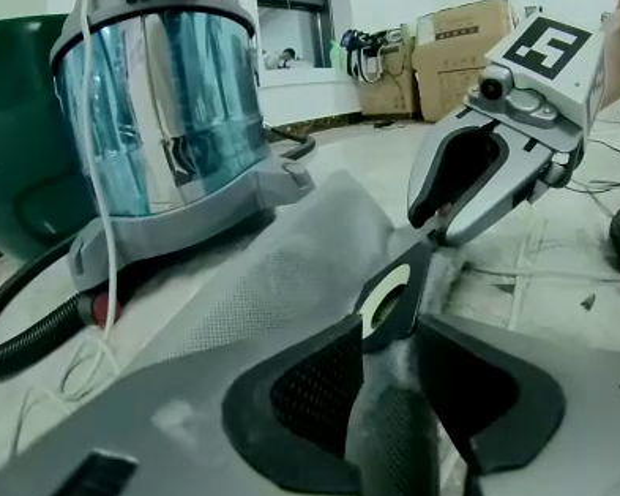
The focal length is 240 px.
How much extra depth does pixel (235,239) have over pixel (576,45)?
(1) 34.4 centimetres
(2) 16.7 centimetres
1

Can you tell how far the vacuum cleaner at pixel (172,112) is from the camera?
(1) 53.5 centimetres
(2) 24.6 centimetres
2

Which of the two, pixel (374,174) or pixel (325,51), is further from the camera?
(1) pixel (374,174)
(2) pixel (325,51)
2

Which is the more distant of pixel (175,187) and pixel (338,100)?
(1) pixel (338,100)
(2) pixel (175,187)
1

